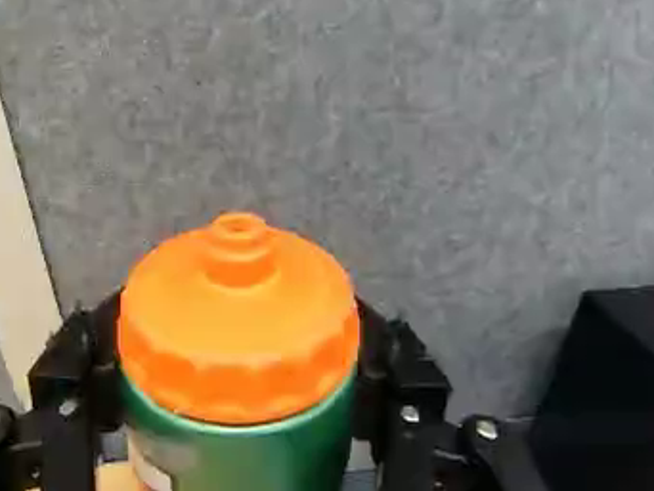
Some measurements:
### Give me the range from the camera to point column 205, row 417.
Approx. 10.6 centimeters.

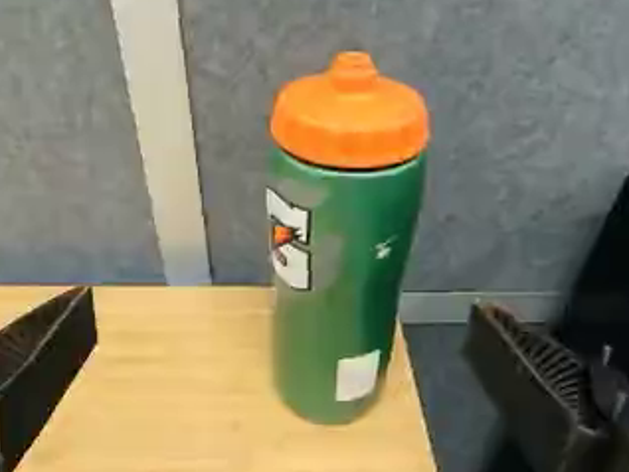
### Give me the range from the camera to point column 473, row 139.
Approx. 36.0 centimeters.

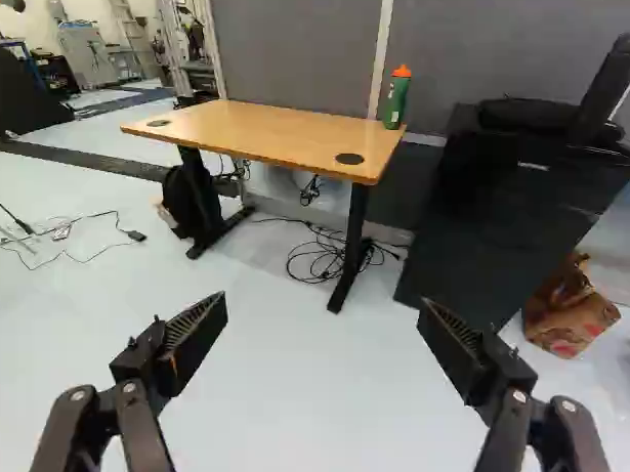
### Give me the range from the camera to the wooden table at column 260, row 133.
Approx. 99.1 centimeters.

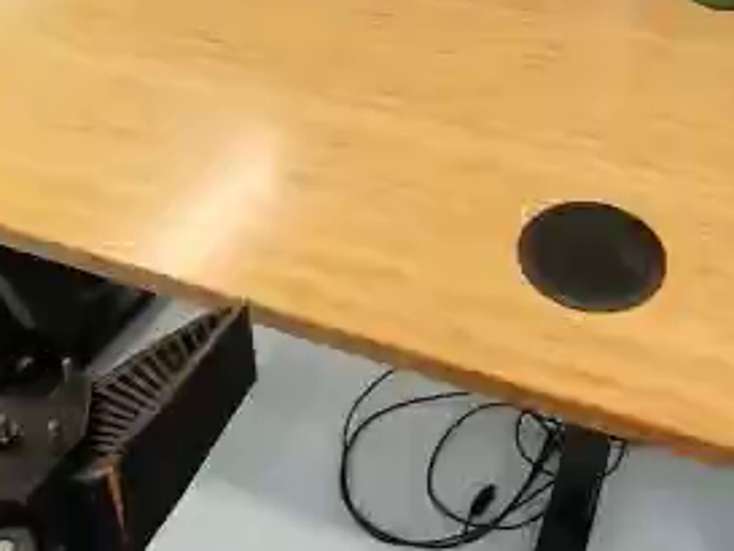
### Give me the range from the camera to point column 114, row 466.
Approx. 13.6 centimeters.

